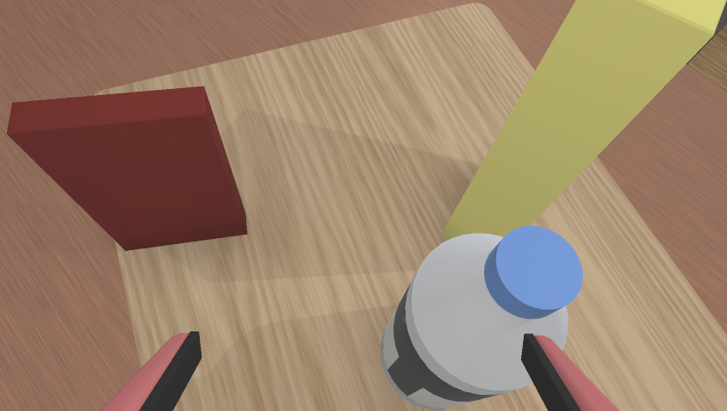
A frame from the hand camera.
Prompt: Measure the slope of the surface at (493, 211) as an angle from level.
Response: around 90°

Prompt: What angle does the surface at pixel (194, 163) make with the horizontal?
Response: around 90°

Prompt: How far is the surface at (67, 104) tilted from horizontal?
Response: around 0°

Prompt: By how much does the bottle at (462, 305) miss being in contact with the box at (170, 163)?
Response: around 11.8 centimetres

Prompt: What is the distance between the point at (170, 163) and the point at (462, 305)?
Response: around 16.4 centimetres

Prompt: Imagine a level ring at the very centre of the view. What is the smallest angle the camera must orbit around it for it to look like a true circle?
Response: around 27°

